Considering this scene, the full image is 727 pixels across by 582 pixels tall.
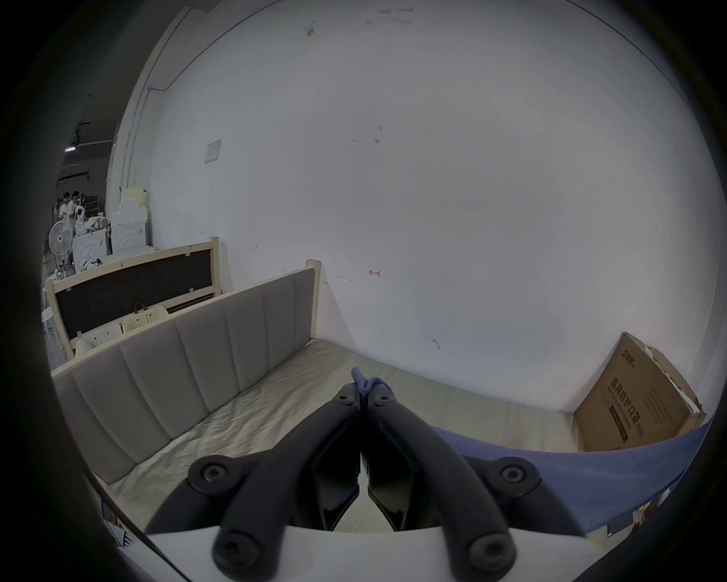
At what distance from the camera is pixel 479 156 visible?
59.5 centimetres

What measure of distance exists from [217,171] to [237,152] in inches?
10.50

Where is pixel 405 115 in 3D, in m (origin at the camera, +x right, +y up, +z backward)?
(0.161, 0.690, -0.645)

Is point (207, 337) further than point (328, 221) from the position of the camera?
No

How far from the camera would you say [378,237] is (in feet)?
2.755

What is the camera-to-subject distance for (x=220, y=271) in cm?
132.6

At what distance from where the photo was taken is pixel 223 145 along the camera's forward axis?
41.47 inches

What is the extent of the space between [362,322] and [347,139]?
2.688 ft

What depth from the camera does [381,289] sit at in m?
0.896

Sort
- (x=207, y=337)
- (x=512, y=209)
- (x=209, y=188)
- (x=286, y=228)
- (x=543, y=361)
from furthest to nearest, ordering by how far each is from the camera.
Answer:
(x=209, y=188) > (x=286, y=228) > (x=543, y=361) > (x=512, y=209) > (x=207, y=337)

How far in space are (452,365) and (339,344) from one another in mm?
555

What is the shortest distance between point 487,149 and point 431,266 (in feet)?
1.639

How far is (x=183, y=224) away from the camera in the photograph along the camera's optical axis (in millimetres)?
1484

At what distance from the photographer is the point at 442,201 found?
2.310 ft

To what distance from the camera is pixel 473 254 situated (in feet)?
2.342

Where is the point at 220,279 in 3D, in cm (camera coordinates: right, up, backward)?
(-104.6, 8.7, -134.6)

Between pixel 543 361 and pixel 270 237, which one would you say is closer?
pixel 543 361

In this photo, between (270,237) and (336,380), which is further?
(270,237)

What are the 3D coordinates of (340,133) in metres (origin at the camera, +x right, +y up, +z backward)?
(-0.100, 0.688, -0.765)

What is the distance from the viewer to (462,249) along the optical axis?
726 mm

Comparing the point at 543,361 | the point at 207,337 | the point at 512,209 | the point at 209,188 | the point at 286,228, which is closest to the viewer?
the point at 207,337

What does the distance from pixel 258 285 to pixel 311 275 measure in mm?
300

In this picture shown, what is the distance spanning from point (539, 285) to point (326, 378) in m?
0.905
